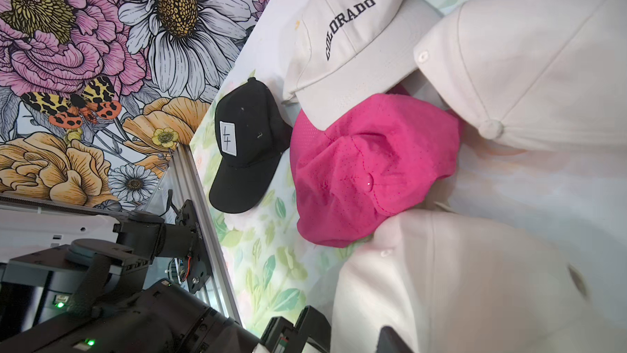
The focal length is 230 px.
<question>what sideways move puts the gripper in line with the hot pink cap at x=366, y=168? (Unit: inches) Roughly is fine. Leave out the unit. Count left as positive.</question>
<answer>-2</answer>
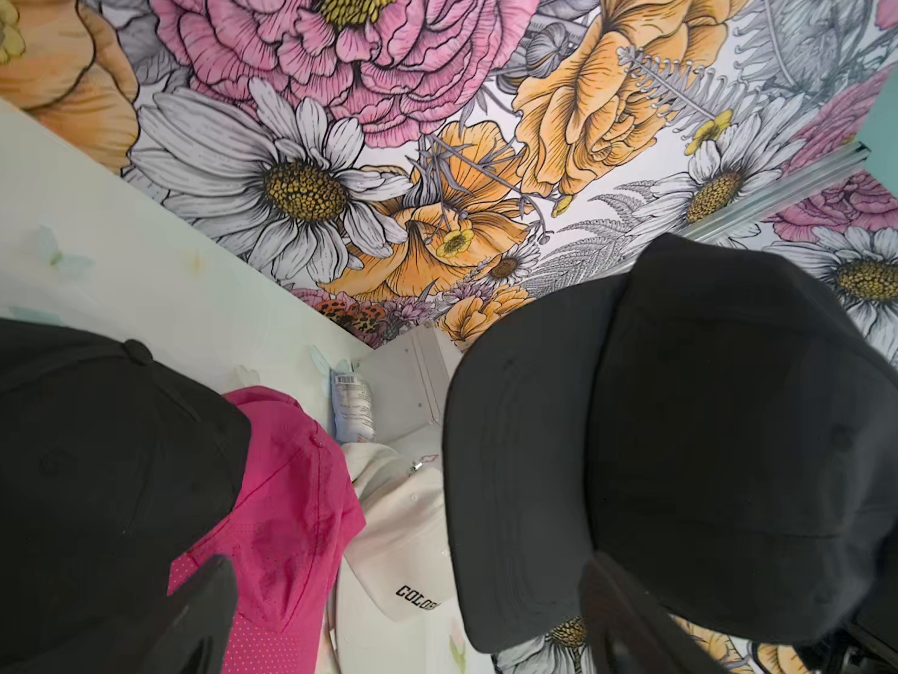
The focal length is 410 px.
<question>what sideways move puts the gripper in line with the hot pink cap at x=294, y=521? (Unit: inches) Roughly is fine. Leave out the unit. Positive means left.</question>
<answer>+4</answer>
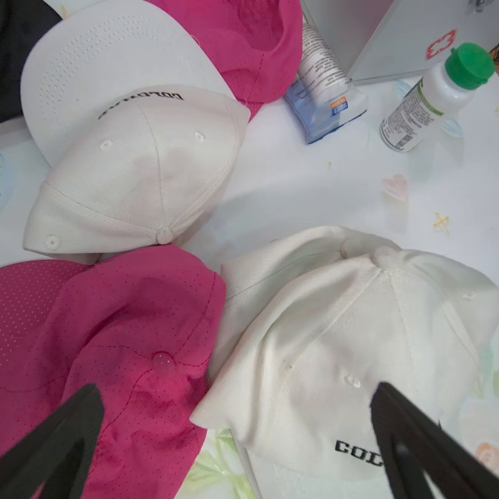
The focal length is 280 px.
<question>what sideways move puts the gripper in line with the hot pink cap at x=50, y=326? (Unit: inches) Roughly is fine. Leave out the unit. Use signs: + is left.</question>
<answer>+5</answer>
